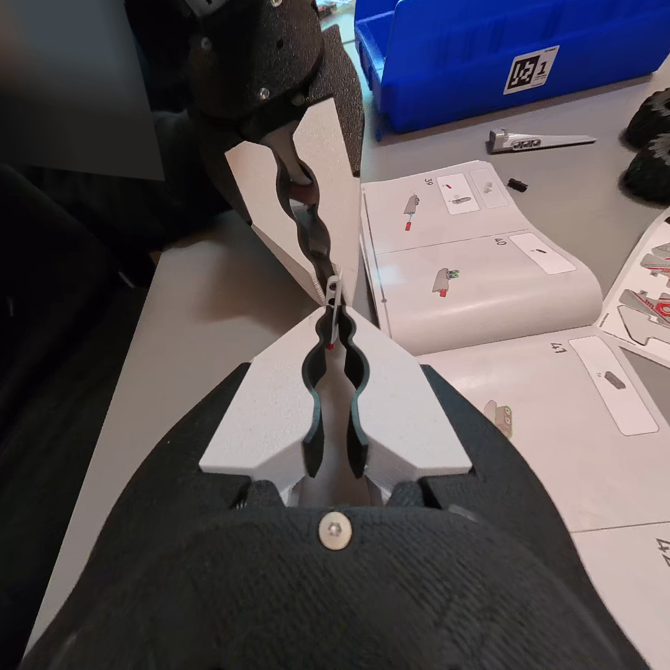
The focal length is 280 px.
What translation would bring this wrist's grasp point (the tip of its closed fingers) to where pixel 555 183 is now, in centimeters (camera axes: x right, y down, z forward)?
(18.6, -11.4, 8.5)

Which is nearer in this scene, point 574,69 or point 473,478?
point 473,478

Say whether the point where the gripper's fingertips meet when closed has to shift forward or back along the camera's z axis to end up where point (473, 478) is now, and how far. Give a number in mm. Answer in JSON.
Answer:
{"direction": "back", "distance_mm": 91}

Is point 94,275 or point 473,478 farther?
point 94,275

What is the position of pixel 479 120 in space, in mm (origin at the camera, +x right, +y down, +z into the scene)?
(155, -231, 303)

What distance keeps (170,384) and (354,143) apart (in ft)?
0.642

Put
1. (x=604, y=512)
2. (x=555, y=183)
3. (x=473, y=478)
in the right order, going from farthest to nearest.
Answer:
(x=555, y=183) → (x=604, y=512) → (x=473, y=478)

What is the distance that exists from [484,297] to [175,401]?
8.56 inches

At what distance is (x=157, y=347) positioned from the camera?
0.739ft

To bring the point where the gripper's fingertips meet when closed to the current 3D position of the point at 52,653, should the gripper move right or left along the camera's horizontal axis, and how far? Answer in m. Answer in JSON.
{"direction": "left", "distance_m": 0.040}

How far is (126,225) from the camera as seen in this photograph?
10.89 inches

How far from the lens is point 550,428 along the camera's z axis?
0.483 feet

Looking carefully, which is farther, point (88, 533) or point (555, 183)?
point (555, 183)

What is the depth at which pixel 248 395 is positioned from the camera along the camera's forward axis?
82mm

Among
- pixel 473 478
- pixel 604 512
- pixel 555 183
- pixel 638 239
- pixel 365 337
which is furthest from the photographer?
pixel 555 183

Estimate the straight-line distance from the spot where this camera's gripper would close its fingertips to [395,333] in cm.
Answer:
4.6

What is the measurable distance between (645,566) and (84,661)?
0.189m

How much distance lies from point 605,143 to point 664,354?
21.0 centimetres

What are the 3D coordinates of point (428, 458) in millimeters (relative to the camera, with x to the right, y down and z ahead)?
(22, 29, 66)

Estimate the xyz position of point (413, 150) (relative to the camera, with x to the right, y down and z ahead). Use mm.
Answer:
(83, -195, 297)

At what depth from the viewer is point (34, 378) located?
21.0 cm

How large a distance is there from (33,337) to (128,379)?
7.9 centimetres

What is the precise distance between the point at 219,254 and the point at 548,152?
320mm

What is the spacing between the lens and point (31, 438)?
0.656 ft

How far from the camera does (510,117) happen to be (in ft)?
0.967

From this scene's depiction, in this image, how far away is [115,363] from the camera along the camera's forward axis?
0.791 ft

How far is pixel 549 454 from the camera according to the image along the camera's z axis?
142 millimetres
